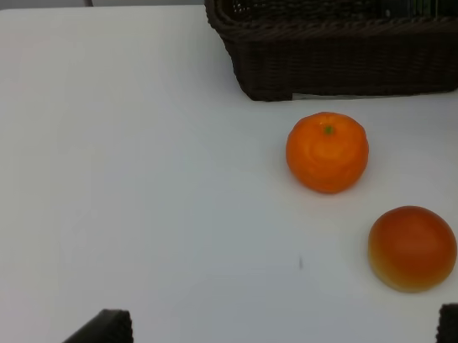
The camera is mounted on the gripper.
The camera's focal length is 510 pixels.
Tell me whether the tangerine needs to go down or up in the image to reach the red-orange fruit seen at x=413, y=249.
Answer:
down
quick one: does the red-orange fruit seen at x=413, y=249 move right or left to get to the tangerine?
Answer:
left
Is the width of the tangerine smaller than 40mm? Reply YES or NO.
Answer:
NO
Is the red-orange fruit seen at x=413, y=249 too wide for a 150mm grip? Reply YES or NO.
Answer:
NO
